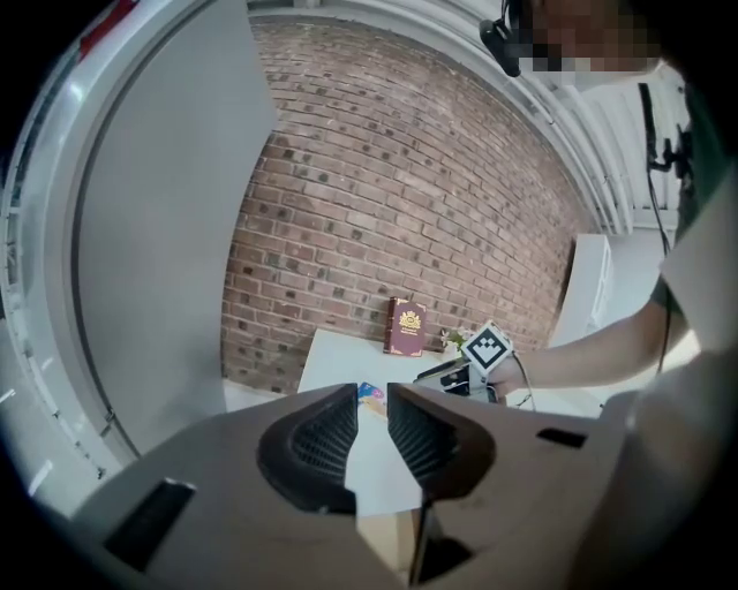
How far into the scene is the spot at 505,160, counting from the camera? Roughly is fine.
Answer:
697 millimeters
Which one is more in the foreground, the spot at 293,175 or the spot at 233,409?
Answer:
the spot at 293,175
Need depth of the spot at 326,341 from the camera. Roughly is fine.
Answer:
611 millimeters
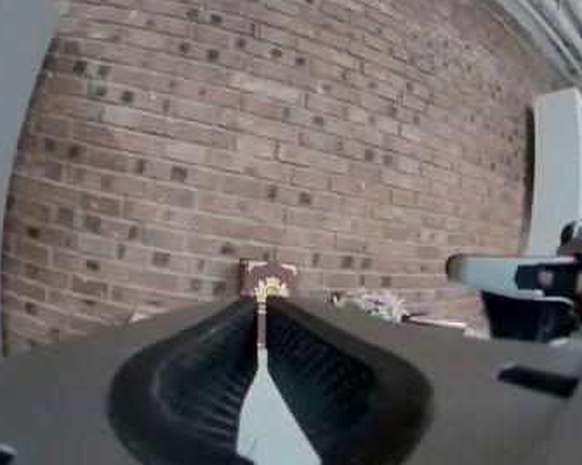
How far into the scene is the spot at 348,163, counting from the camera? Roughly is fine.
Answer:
795 millimeters
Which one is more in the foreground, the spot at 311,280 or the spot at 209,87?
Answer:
the spot at 209,87
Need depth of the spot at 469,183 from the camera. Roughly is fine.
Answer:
1022 millimeters
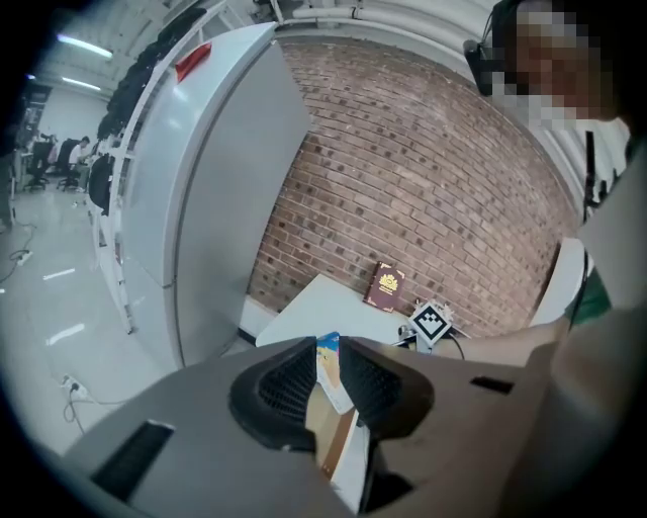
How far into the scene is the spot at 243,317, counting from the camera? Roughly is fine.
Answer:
974 millimeters
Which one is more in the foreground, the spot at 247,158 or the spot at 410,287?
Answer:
the spot at 247,158
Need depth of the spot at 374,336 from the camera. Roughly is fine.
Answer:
511 millimeters
